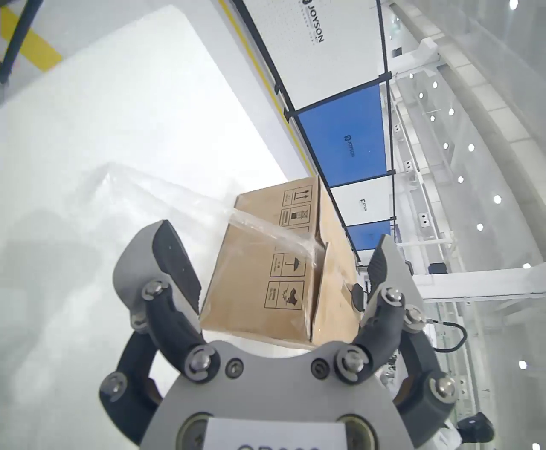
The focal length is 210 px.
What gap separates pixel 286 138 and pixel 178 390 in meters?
2.555

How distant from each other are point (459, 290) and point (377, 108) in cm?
649.4

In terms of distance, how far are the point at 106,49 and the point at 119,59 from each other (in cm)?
1.5

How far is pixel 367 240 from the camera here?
4957mm

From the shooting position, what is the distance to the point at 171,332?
0.065 metres

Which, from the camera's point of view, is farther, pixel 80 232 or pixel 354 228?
pixel 354 228

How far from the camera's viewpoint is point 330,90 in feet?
7.099

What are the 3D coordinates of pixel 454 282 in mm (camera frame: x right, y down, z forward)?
(5410, 1756, 5956)

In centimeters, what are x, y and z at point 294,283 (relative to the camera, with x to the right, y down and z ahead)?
(1.9, 6.6, 23.3)

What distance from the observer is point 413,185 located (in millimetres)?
6661

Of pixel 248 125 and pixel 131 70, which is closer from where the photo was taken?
pixel 131 70

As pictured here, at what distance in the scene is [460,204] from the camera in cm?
679.1

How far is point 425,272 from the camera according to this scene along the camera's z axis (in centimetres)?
682.3

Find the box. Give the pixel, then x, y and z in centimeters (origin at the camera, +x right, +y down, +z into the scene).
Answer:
(264,281), at (-1.6, 7.0, 25.3)

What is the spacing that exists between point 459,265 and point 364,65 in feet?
24.051

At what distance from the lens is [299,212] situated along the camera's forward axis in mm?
304

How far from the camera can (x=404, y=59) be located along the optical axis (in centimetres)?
552.5
